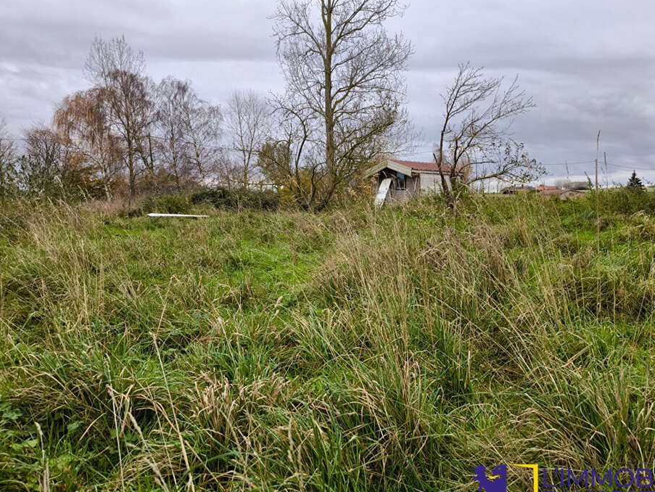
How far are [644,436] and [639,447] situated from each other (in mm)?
94

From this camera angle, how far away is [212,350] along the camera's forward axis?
239 cm

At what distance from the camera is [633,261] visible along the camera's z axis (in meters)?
3.35

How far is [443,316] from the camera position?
247cm

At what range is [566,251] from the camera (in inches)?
169

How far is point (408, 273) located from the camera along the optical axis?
309 centimetres

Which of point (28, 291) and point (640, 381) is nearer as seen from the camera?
point (640, 381)

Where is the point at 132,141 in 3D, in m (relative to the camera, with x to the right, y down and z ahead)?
(-11.34, -6.08, 23.24)

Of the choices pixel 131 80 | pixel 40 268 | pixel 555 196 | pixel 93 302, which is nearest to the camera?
pixel 93 302

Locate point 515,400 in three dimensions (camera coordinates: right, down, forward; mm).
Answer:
(983, 805, 1924)

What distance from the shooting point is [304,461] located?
4.98 feet

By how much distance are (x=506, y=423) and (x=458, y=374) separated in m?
0.39

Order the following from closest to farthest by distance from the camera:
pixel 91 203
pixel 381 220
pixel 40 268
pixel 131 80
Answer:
1. pixel 40 268
2. pixel 381 220
3. pixel 91 203
4. pixel 131 80

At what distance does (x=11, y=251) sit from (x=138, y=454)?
13.5ft

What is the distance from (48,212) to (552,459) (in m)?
6.52

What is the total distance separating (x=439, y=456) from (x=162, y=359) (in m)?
1.85

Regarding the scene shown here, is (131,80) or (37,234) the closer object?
(37,234)

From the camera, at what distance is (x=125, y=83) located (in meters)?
23.4

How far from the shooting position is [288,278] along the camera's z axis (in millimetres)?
4257

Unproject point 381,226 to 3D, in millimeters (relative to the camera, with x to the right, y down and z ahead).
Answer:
(678, -234, 4670)

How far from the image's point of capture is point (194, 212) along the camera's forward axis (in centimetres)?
1336

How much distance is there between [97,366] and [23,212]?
5550 mm

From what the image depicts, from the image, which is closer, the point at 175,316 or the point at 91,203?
the point at 175,316
